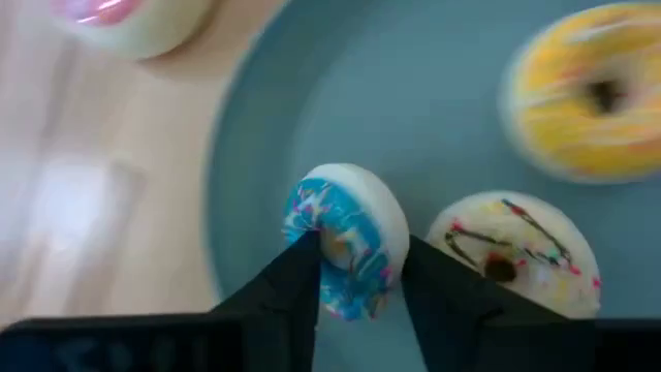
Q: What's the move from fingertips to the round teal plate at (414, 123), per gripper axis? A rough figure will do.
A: right by 0.02 m; up by 0.04 m; forward by 0.03 m
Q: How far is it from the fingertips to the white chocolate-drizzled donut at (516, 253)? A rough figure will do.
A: roughly 0.04 m
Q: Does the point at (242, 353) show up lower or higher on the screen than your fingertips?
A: lower
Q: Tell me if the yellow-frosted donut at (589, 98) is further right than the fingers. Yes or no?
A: yes
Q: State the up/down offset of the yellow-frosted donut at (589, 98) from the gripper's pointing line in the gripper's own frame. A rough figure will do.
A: up by 0.05 m
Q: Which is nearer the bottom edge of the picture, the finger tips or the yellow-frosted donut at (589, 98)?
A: the finger tips
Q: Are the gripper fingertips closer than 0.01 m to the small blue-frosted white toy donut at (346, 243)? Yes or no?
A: no
